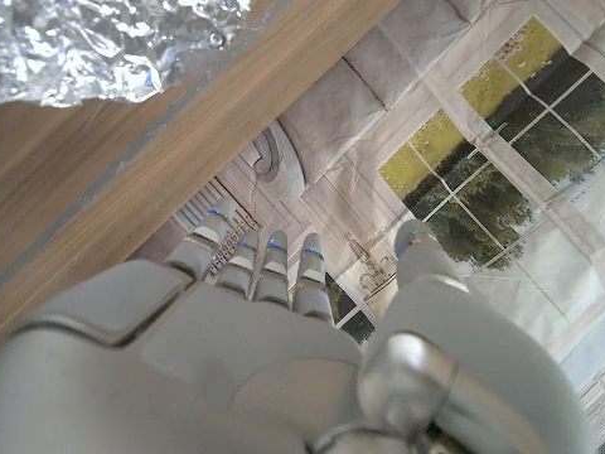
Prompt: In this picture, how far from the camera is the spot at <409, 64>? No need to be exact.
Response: 51 cm.

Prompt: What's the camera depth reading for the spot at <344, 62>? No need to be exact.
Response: 51 cm.

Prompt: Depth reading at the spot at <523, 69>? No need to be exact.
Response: 49 cm.

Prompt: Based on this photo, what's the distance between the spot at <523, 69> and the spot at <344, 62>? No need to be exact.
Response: 30 cm.

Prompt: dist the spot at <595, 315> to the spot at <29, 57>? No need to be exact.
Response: 76 cm.

